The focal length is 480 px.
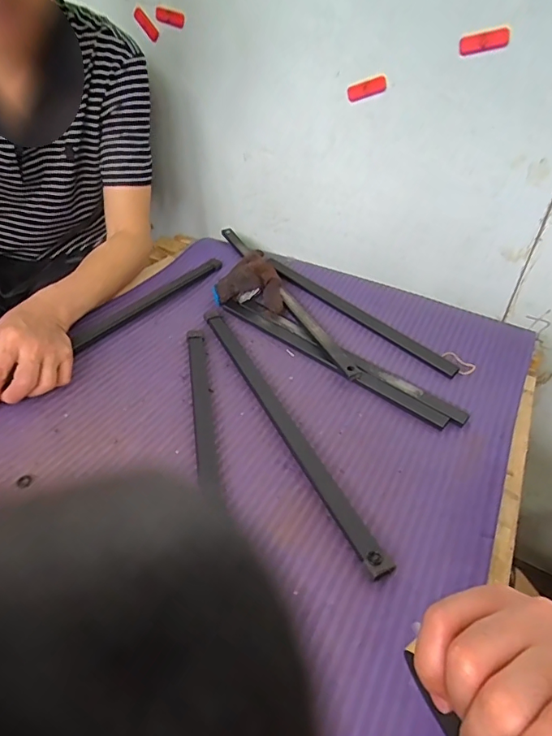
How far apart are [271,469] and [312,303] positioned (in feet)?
1.188

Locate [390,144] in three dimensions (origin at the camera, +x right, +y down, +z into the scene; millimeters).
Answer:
(185, -360, 772)

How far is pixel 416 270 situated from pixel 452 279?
6.6cm

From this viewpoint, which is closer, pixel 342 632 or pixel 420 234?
pixel 342 632

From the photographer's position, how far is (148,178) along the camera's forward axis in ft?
2.804

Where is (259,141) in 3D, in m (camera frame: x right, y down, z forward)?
(-0.031, -0.419, 0.890)

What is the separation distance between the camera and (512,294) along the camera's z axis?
0.794 meters

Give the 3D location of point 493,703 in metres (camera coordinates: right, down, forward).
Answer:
(0.082, 0.126, 0.180)

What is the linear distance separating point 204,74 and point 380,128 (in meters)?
0.359

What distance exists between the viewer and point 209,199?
102.6cm

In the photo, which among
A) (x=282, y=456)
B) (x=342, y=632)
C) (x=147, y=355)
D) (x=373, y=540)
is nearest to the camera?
(x=342, y=632)

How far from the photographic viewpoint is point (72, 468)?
0.505 m

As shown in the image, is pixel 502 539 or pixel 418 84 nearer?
pixel 502 539

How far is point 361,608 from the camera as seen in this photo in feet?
1.323

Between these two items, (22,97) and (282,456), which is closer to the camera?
(282,456)

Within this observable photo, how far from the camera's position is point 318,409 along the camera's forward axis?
23.86 inches

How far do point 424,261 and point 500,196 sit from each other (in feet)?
0.606

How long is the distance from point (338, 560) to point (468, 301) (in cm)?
59.6

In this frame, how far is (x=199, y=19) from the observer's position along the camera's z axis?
84.5 cm

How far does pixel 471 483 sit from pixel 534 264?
0.401 metres

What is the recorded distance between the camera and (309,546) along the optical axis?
45.1 centimetres

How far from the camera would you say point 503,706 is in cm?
17.8

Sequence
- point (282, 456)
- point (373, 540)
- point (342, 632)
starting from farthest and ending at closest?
point (282, 456) → point (373, 540) → point (342, 632)
